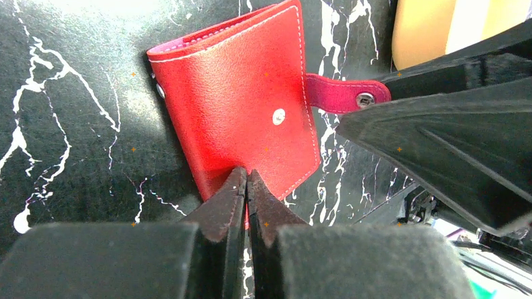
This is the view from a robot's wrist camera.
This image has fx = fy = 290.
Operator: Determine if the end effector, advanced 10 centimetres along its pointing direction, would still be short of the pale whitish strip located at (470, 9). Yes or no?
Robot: yes
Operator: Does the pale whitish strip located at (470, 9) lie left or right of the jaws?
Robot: right
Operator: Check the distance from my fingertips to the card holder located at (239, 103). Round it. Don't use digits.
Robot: four centimetres
